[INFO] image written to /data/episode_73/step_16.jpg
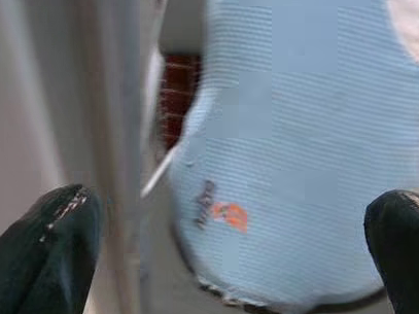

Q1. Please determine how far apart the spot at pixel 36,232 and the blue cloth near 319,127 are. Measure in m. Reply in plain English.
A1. Estimated: 0.425 metres.

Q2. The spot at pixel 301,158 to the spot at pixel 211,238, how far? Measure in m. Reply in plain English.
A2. My estimate is 0.137 metres.

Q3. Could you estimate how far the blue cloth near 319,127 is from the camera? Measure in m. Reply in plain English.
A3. About 0.466 metres from the camera.

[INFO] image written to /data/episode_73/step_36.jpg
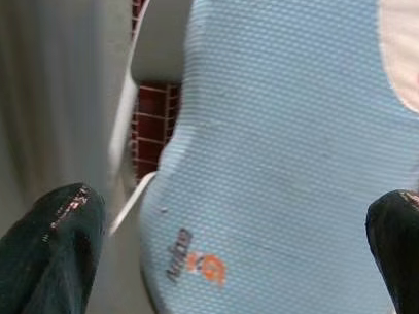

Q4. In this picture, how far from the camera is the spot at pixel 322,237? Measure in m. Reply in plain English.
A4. Roughly 0.430 metres.

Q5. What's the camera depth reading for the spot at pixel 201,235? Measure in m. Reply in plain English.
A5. 0.433 metres or so.

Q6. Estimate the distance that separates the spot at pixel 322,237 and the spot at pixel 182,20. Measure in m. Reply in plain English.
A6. Around 0.290 metres.

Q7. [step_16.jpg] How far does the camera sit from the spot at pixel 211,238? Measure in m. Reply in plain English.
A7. That's 0.476 metres.

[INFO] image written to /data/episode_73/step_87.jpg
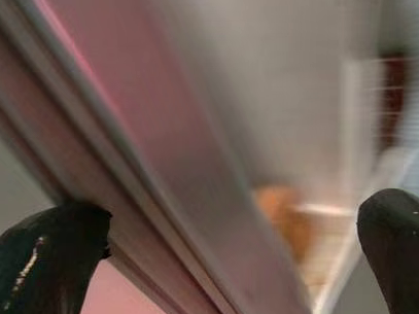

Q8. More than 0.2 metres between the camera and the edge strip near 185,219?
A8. no

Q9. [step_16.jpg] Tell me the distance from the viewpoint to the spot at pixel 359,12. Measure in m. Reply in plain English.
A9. Somewhere near 0.442 metres.

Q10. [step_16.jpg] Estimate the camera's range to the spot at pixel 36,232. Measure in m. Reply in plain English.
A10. Somewhere near 0.073 metres.

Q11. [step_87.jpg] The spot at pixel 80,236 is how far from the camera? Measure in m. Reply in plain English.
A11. 0.083 metres from the camera.

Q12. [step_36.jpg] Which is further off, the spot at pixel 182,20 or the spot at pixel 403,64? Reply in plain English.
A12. Looks like the spot at pixel 182,20.

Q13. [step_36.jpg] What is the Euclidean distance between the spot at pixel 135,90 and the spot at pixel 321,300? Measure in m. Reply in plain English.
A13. 0.335 metres

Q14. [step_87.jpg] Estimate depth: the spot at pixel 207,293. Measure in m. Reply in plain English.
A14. Close to 0.122 metres.

